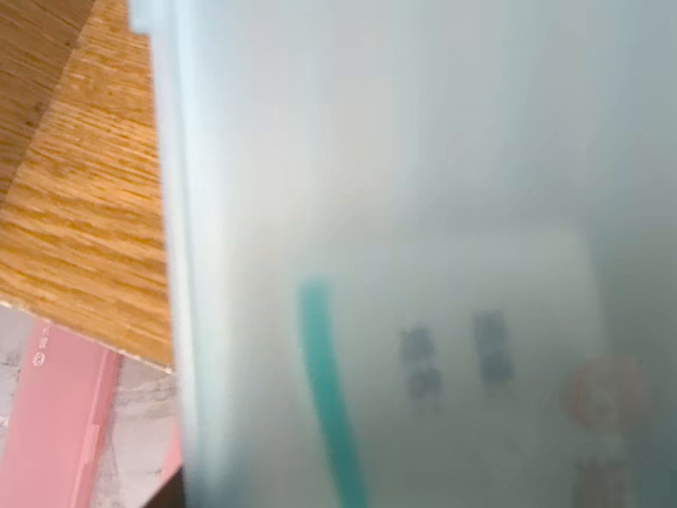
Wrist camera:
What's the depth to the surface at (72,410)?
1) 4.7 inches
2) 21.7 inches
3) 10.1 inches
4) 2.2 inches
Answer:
2
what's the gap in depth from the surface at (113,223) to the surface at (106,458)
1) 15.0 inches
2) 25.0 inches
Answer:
1
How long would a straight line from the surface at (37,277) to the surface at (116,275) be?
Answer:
0.8 inches.
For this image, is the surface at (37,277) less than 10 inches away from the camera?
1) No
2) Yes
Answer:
2
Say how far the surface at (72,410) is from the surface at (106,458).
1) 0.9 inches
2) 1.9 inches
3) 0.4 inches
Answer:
2
